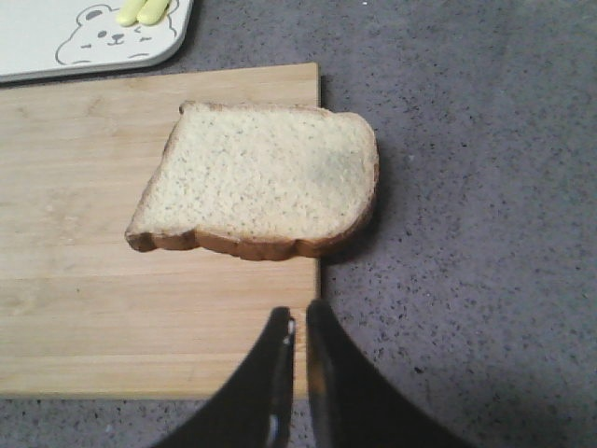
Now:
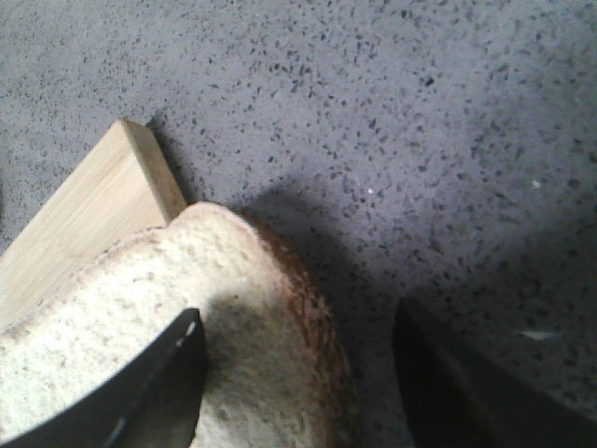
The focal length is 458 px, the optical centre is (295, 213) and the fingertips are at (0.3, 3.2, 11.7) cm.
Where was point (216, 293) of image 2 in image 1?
[343, 146]
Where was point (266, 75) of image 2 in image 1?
[396, 98]
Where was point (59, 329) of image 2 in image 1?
[246, 118]
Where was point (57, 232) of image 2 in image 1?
[245, 84]
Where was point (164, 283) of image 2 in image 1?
[319, 131]
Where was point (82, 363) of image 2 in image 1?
[254, 137]
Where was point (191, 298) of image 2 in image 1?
[329, 142]
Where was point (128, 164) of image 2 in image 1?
[309, 83]
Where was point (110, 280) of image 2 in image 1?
[290, 116]
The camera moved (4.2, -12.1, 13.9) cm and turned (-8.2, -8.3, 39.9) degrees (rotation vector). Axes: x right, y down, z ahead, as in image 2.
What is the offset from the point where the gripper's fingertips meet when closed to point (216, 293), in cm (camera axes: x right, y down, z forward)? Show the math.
Match in image 1: (343, 146)
Lens distortion: small
With the camera's turn undone = (343, 146) rotated by (8.2, 8.3, -39.9) degrees = (329, 41)
Shift in y = 41 - 293 = -252 px
Pixels from centre = 41 - 213 = -172 px
Depth = (focal length * move down - pixels from centre * move ahead) / shift = (458 * (-12.1) - (-172) * 13.9) / (-252) = (-5541.8 - (-2390.8)) / (-252) = -3151 / (-252) = 12.5 cm
Right of the camera = (x - centre x) * depth / focal length = (216 - 295) * 12.5 / 458 = -2.2 cm
Down from the camera = (y - centre y) * depth / focal length = (293 - 213) * 12.5 / 458 = 2.2 cm
From the fingertips = (right, down, depth) - fingertips = (-2.2, 2.2, 12.5) - (0.3, 3.2, 11.7) = (-2.5, -1.0, 0.8) cm
Is that point where the fingertips would close? maybe
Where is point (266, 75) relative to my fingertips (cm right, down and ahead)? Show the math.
Match in image 1: (396, 98)
Lens distortion: small
With the camera's turn undone = (396, 98) rotated by (8.2, 8.3, -39.9) degrees = (340, -40)
Shift in y = -40 - 75 = -115 px
Pixels from centre = -40 - 213 = -253 px
Depth = (focal length * move down - pixels from centre * move ahead) / shift = (458 * (-12.1) - (-253) * 13.9) / (-115) = (-5541.8 - (-3516.7)) / (-115) = -2025.1 / (-115) = 17.6 cm
Right of the camera = (x - centre x) * depth / focal length = (266 - 295) * 17.6 / 458 = -1.1 cm
Down from the camera = (y - centre y) * depth / focal length = (75 - 213) * 17.6 / 458 = -5.3 cm
From the fingertips = (right, down, depth) - fingertips = (-1.1, -5.3, 17.6) - (0.3, 3.2, 11.7) = (-1.4, -8.5, 5.9) cm
Is that point where the fingertips would close? no
